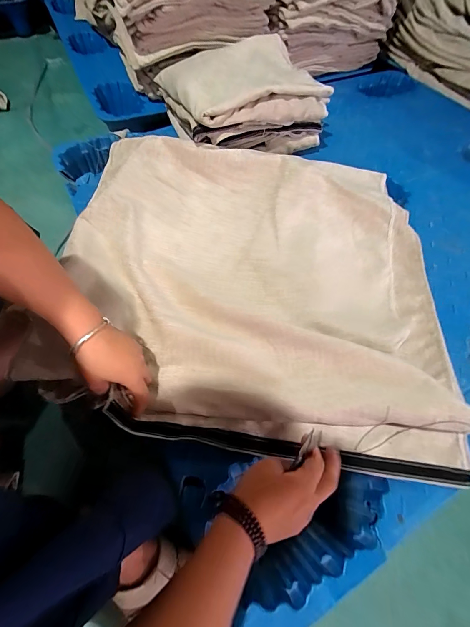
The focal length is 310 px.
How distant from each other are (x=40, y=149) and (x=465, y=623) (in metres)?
1.423

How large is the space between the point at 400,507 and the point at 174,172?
27.66 inches

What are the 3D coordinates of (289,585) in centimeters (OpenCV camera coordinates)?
(6.2, 32.2, 39.6)

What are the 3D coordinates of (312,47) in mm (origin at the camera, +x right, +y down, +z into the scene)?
(240, -845, 942)

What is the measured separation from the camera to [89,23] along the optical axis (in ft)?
3.654

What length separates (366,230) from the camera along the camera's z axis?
642mm

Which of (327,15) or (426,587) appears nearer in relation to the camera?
(426,587)

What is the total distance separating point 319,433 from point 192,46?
0.985 metres

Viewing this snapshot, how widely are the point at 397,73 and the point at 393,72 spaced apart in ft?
0.041

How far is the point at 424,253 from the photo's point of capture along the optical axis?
63.9 cm

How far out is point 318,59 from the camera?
0.986m

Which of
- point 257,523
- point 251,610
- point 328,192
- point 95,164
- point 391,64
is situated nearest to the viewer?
point 257,523

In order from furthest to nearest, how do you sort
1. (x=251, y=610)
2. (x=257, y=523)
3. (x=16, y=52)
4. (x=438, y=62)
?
1. (x=16, y=52)
2. (x=438, y=62)
3. (x=251, y=610)
4. (x=257, y=523)

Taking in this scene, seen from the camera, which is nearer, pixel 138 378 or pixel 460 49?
pixel 138 378

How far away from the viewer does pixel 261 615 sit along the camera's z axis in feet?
1.173

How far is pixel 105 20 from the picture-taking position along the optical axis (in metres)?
0.948

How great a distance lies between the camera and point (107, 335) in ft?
1.240

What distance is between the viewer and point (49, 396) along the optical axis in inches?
16.74

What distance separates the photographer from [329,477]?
0.372 meters

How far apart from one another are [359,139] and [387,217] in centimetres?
36.9

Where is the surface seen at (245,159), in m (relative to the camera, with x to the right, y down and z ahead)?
(0.021, -0.344, 0.668)

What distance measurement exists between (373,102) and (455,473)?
1.006 m

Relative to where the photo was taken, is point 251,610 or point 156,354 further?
point 156,354
